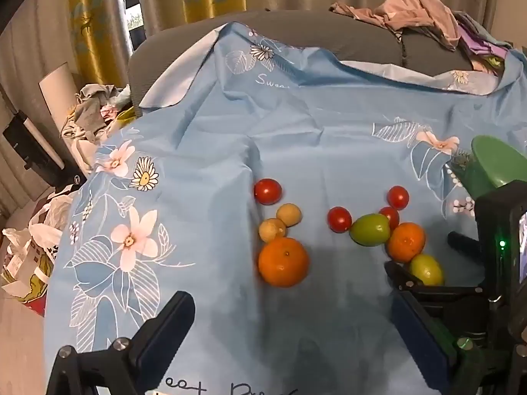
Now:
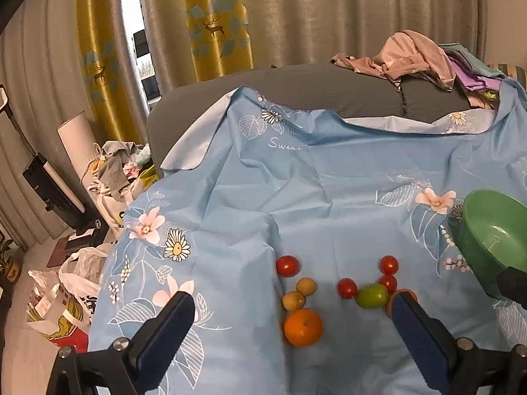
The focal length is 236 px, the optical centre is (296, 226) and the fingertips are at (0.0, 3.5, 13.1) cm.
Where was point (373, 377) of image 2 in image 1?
[375, 331]
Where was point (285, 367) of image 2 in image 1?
[258, 314]
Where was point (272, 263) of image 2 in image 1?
[249, 187]
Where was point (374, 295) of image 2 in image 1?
[372, 226]
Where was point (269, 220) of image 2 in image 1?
[249, 142]
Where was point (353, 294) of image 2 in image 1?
[346, 225]
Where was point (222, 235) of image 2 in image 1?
[194, 159]
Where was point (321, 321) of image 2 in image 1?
[307, 254]
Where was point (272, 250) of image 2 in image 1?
[250, 172]
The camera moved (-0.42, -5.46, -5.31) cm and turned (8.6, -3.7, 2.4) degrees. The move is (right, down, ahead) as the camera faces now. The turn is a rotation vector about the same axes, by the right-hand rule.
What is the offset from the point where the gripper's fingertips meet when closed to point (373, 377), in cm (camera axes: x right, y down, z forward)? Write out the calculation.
Match in image 1: (375, 331)
Lens distortion: too large to triangulate
Depth by eye ≈ 20.6 cm
Right of the camera ≈ 8.3 cm
Down from the camera ≈ 16.3 cm
From the fingertips = (right, down, depth) - fingertips = (8.3, 16.3, 20.6) - (0.0, 3.5, 13.1) = (8.3, 12.8, 7.5) cm
Between the fingers? no
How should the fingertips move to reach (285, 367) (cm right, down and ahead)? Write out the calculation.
Match in image 1: (258, 314)
Lens distortion: too large to triangulate
Depth by eye ≈ 22.5 cm
Right of the camera ≈ -1.1 cm
Down from the camera ≈ 15.4 cm
From the fingertips = (right, down, depth) - fingertips = (-1.1, 15.4, 22.5) - (0.0, 3.5, 13.1) = (-1.1, 11.9, 9.4) cm
Between the fingers? no
